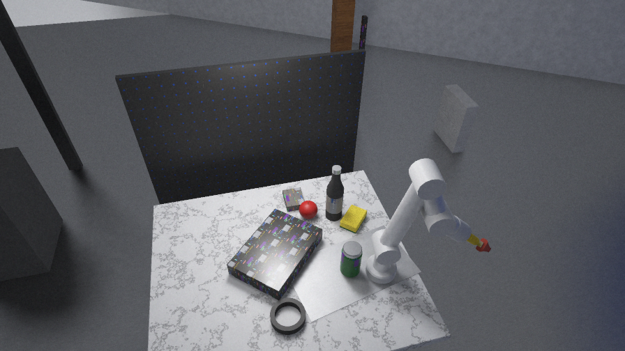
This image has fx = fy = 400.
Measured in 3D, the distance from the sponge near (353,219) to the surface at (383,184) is 1.38 metres.
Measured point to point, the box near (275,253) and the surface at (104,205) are 1.79 metres apart.
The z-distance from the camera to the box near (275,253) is 1.28 metres.
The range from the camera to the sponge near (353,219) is 1.42 metres.
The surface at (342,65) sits 1.46 metres from the camera.
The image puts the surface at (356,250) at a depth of 1.21 metres.
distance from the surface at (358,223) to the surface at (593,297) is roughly 1.59 metres
